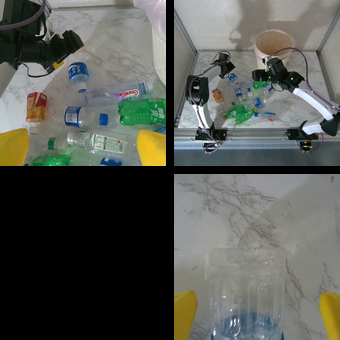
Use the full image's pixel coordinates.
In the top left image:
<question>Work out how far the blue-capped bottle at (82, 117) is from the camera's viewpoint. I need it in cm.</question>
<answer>around 35.7cm</answer>
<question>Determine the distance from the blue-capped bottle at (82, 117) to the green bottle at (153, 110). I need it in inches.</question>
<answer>around 6.7in</answer>
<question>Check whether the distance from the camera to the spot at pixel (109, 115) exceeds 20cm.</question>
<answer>yes</answer>
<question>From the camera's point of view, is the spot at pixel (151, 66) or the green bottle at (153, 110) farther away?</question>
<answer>the spot at pixel (151, 66)</answer>
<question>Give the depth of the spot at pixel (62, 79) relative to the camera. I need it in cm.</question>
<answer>around 50.3cm</answer>
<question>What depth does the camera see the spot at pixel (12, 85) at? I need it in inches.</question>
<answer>around 23.7in</answer>
